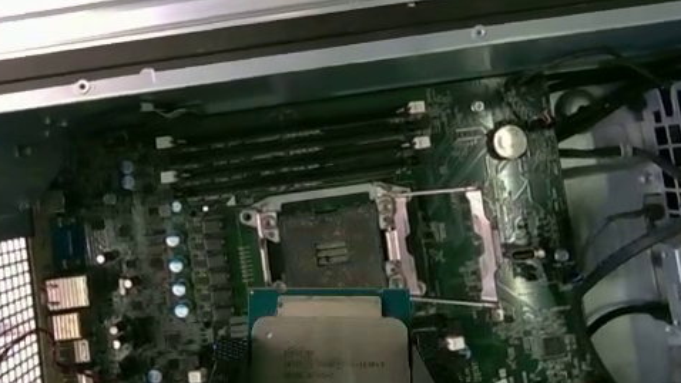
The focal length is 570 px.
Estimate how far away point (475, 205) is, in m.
0.288
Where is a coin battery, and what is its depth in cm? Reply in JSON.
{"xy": [507, 140], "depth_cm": 33.4}
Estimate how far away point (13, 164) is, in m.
0.254
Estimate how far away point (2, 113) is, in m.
0.195
